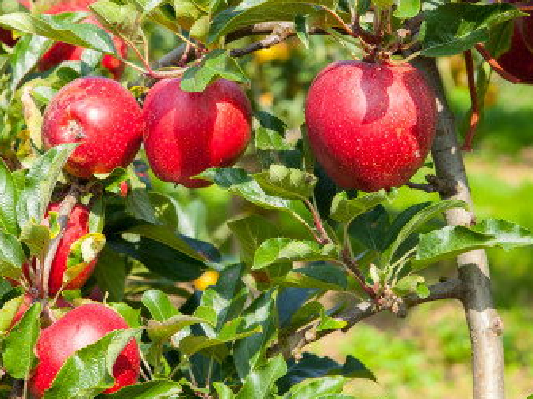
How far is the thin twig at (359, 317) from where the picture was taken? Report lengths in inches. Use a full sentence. The camera sees the thin twig at (359, 317) at a depth of 36.4 inches.
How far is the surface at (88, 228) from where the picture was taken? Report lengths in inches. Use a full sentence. The camera sees the surface at (88, 228) at a depth of 36.8 inches.
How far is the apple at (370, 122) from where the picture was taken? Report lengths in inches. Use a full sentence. The camera sees the apple at (370, 122) at a depth of 33.9 inches.
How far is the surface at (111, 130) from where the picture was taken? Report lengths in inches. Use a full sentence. The camera sees the surface at (111, 130) at a depth of 35.7 inches.
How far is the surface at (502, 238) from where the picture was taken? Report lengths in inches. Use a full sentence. The camera sees the surface at (502, 238) at a depth of 34.0 inches.
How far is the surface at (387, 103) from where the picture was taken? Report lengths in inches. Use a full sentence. The camera sees the surface at (387, 103) at a depth of 34.1 inches.
